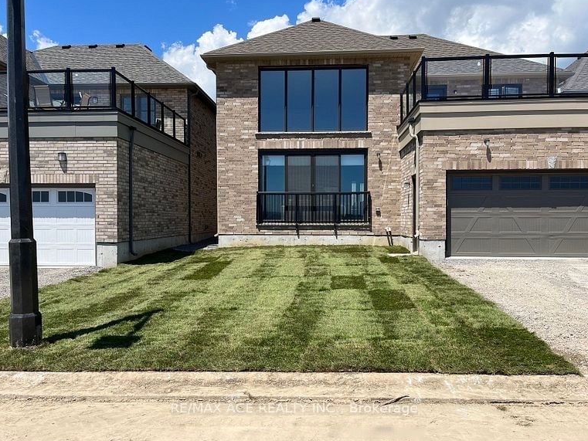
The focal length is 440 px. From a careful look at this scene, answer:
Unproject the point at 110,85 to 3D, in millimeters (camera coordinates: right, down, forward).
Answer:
(-5213, -3850, 12459)

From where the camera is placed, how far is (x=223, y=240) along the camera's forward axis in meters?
16.4

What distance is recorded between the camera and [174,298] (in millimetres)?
8214

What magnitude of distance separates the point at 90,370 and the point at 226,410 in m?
1.78

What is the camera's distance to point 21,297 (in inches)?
212

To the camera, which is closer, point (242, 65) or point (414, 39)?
point (242, 65)

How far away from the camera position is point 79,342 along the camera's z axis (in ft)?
18.5

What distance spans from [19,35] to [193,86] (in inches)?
526

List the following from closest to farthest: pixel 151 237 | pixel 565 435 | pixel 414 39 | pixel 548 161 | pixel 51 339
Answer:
pixel 565 435 → pixel 51 339 → pixel 548 161 → pixel 151 237 → pixel 414 39

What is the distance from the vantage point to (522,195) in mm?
12154

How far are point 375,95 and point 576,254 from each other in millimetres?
8278

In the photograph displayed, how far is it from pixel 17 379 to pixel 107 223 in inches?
327

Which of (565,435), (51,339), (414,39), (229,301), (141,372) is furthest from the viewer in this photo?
(414,39)

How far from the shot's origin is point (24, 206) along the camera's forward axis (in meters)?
5.36

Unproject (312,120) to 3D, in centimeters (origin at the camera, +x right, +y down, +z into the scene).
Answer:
(69, -374, 1630)

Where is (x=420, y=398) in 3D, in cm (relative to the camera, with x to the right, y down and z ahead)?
(119, 167, 408)

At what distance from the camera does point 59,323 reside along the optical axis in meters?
6.55

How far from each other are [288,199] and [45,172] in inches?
309

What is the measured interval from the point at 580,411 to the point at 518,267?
7920 millimetres

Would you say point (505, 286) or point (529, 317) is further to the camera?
point (505, 286)

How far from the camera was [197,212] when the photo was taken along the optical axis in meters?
20.0

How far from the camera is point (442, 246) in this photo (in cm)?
1227

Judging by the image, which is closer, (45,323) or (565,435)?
(565,435)
